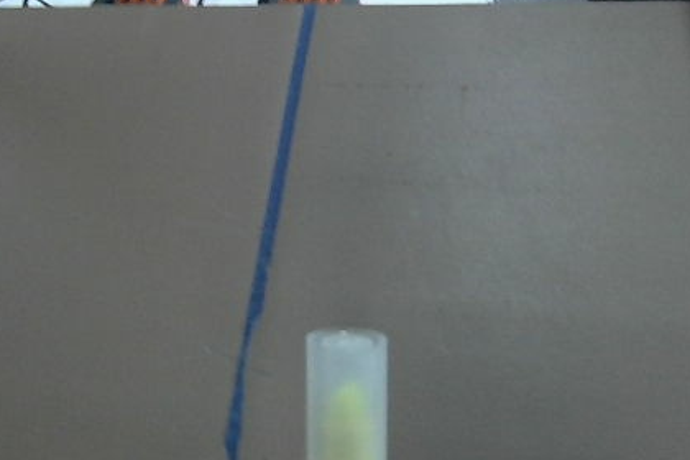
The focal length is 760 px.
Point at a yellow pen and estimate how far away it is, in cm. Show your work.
Location: (345, 357)
Endpoints: (308, 447), (385, 448)
Apparent span = sqrt((385 - 308)**2 + (448 - 447)**2) = 77 px
Physical span ~ 1.4 cm
Distance from the camera = focal length * physical span / apparent span = 760 * 1.4 / 77 = 13.8 cm
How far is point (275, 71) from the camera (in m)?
0.58
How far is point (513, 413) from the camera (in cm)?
43.0
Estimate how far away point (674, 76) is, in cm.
51.7
